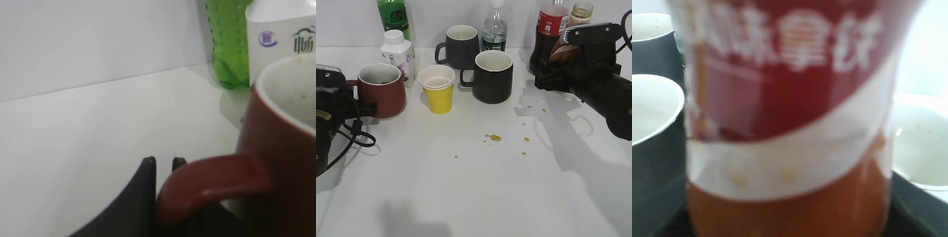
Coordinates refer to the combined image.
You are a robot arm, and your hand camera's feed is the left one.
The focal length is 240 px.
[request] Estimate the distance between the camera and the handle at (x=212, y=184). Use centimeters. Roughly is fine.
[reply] ~7 centimetres
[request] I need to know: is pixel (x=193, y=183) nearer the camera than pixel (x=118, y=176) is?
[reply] Yes
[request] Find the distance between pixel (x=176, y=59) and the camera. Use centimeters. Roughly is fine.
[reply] ~34 centimetres
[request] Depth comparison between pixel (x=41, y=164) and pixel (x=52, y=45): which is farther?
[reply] Pixel (x=52, y=45)
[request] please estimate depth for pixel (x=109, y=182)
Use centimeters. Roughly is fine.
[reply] ~19 centimetres
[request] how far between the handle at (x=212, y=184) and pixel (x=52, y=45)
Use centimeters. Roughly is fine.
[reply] ~33 centimetres
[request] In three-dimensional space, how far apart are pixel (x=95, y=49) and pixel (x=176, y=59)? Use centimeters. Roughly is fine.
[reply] ~11 centimetres
